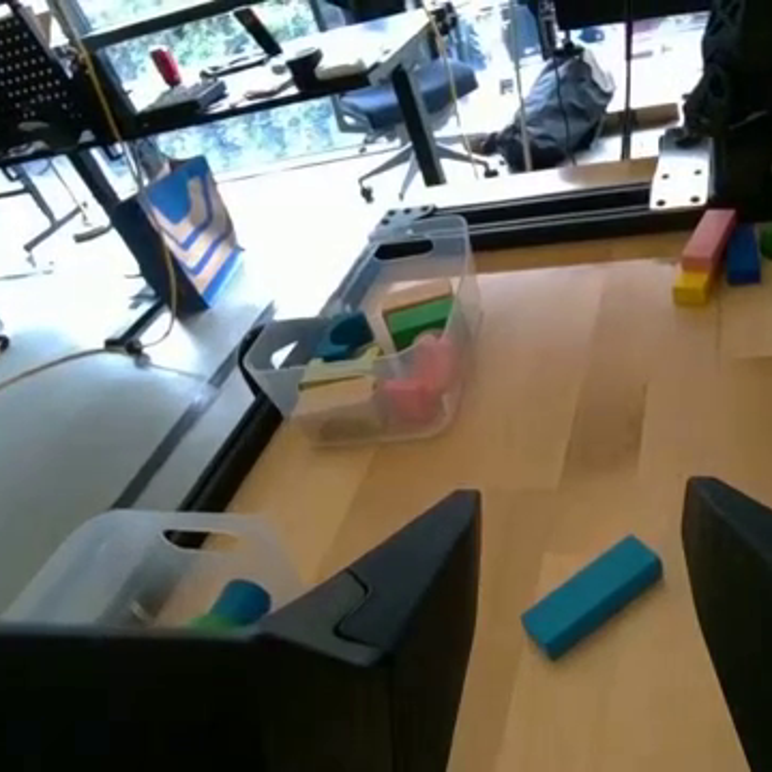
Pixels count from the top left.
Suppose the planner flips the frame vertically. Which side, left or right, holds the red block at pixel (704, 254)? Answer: right
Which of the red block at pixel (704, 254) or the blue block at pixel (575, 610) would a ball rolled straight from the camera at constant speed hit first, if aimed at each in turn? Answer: the blue block
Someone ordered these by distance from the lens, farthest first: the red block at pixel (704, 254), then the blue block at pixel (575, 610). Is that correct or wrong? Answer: correct
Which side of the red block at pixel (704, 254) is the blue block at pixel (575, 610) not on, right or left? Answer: right
